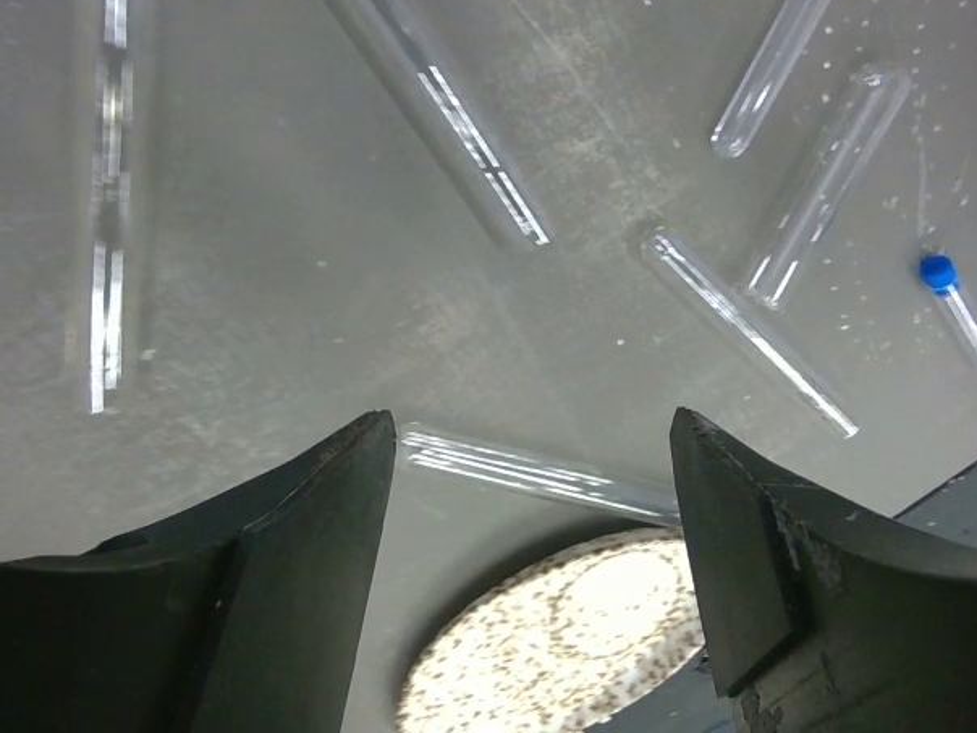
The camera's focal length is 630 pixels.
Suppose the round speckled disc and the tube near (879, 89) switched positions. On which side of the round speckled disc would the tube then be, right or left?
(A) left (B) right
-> (A)
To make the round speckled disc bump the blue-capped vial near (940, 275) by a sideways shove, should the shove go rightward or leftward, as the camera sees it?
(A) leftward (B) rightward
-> (B)
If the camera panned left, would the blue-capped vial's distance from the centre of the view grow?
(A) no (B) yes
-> (B)
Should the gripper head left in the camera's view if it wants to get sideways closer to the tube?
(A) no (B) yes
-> (A)
